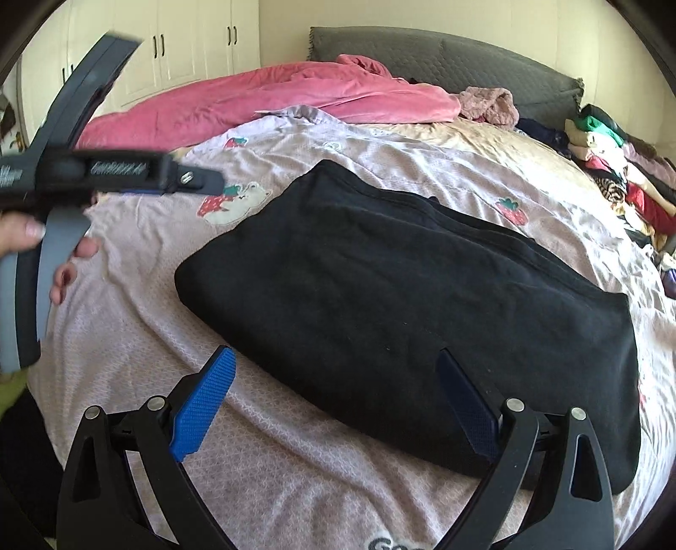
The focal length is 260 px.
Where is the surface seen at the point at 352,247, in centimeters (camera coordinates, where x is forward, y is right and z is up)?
(19.5, 1.3, 2.3)

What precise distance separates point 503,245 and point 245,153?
1.454 ft

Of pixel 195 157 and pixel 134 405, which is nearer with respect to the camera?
pixel 134 405

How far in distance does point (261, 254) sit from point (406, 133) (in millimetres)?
652

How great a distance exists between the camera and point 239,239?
201 millimetres

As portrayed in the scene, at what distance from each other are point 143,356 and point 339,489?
162 mm

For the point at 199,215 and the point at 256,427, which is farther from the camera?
the point at 199,215

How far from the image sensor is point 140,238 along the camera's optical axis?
0.832 feet

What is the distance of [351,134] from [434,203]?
1.161ft

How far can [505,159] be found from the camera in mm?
565

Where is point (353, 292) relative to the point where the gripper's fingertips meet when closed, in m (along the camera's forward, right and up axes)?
(0.036, 0.010, 0.028)

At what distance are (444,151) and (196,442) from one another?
56.2 centimetres

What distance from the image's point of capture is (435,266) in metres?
0.183

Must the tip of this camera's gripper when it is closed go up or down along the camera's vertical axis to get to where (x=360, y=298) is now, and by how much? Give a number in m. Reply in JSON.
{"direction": "up", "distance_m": 0.024}

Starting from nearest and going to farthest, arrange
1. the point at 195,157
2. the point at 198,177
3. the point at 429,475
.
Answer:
1. the point at 429,475
2. the point at 198,177
3. the point at 195,157

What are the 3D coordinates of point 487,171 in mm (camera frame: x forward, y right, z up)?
(401, 288, 204)

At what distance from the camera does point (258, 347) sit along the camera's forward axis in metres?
0.141

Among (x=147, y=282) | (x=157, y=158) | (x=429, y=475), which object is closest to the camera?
(x=157, y=158)

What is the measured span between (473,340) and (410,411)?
2.41 inches

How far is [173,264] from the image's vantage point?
8.41 inches

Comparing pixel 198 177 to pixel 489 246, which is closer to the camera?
pixel 198 177

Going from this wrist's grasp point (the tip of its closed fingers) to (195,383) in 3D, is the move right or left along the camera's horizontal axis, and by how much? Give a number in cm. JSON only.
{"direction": "left", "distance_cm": 5.2}

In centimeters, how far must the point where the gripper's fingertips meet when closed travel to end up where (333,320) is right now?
2.5

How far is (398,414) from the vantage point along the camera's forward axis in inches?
4.47

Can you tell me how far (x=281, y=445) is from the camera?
0.393 feet

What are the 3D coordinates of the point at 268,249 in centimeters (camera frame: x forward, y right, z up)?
(19.5, -5.2, 2.3)

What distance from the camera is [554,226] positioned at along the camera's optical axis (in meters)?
0.267
